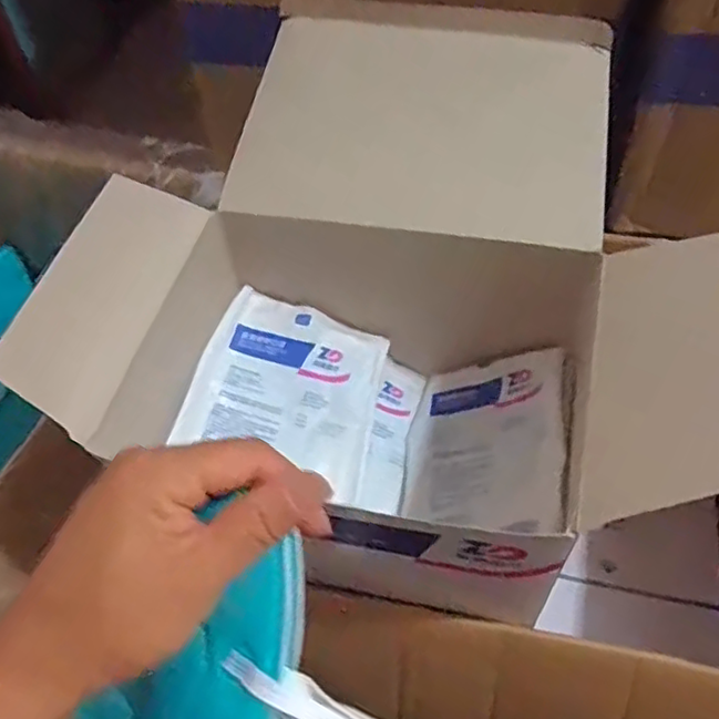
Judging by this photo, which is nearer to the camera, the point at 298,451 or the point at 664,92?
the point at 298,451

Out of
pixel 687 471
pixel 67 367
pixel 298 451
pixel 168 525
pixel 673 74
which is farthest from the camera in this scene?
pixel 673 74

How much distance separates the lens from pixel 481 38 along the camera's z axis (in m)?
0.53

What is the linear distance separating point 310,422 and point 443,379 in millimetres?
128

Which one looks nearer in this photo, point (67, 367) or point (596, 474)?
point (596, 474)

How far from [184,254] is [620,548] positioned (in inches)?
25.84

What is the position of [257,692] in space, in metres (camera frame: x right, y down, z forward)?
(-0.034, 0.110, 0.230)

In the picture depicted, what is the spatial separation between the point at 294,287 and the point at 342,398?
0.299 ft

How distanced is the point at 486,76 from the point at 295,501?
413 mm

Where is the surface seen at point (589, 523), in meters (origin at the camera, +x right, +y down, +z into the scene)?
(0.111, 0.079, 0.333)

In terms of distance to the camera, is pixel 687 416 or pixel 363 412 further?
pixel 363 412

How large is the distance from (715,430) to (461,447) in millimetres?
220

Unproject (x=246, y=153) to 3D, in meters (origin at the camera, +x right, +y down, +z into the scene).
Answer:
(-0.082, -0.149, 0.496)

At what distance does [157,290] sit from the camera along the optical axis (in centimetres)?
43.7

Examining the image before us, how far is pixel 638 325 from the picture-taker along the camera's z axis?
38.1cm

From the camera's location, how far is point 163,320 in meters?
0.44

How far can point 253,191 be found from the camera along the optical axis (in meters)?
0.49

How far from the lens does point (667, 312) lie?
37.3 cm

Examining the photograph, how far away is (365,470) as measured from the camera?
19.82 inches

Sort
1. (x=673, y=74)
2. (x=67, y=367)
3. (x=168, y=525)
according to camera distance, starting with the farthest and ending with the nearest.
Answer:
(x=673, y=74) → (x=67, y=367) → (x=168, y=525)

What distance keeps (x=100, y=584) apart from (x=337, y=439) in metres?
0.30

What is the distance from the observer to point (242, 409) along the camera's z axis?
0.50m

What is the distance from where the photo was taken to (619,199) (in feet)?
2.14
